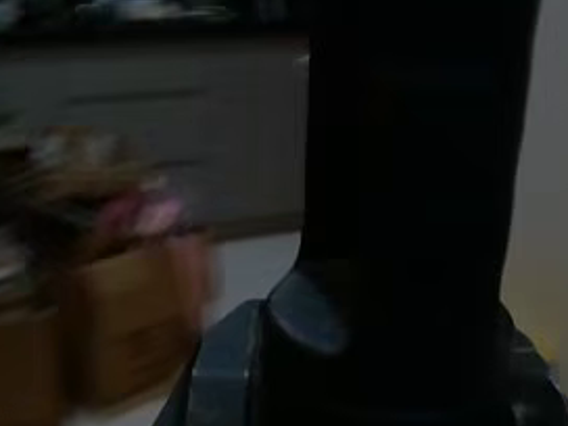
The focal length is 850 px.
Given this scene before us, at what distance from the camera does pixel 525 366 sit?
88 millimetres

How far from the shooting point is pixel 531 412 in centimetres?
8.2

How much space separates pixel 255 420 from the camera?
77 mm

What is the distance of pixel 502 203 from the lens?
0.07m

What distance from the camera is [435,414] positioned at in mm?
73
